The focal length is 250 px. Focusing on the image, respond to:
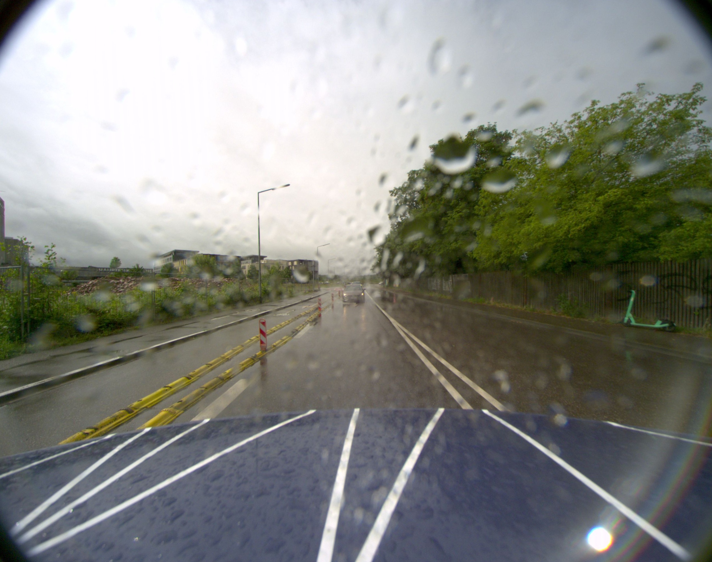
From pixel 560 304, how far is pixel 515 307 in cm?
278

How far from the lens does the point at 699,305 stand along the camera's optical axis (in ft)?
22.0

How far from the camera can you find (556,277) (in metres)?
11.1

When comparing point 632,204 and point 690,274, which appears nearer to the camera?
point 690,274

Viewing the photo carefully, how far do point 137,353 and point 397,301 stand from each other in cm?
4797

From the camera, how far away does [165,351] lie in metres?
6.44

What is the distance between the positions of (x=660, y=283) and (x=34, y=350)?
17.0 m

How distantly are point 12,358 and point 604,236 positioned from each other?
16905mm

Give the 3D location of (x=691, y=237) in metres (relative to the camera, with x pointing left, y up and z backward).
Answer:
(-9.06, 1.26, -6.79)

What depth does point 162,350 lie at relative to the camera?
642cm

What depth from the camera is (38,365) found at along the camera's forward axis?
5286 mm

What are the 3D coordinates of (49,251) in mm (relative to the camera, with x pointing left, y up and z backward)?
(8603, 894, -6982)

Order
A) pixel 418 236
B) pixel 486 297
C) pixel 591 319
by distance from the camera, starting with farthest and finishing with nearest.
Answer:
pixel 418 236 → pixel 486 297 → pixel 591 319

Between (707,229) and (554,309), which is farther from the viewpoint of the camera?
(554,309)

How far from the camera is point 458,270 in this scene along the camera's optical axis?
2331cm

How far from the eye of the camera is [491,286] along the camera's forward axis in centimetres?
1582

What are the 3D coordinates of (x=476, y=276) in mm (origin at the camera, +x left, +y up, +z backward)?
(-8348, 540, -17569)

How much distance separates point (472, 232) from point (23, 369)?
62.9 ft

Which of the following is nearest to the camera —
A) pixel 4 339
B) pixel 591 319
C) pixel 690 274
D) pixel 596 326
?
pixel 4 339

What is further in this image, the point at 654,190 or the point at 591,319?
the point at 591,319

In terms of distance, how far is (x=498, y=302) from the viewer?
14955 mm

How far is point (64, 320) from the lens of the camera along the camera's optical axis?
22.4 ft

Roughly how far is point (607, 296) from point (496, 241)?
4215mm
